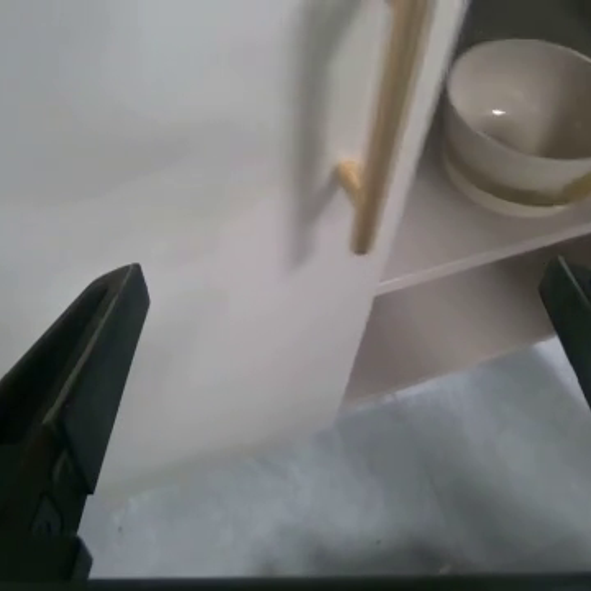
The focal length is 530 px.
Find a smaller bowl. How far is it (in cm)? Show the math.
Pixel: (540, 107)
Edge pixels: (539, 41), (539, 214)
Size in the image = 214 − 41 = 173 px
Actual size ≈ 15.3 cm
Depth = focal length × actual size ÷ size in the image = 530 × 15.3 ÷ 173 = 46.9 cm
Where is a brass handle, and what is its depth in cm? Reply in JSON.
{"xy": [361, 178], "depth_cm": 22.4}
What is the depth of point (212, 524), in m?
0.68
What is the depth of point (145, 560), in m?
0.65
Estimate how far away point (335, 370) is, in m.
0.48
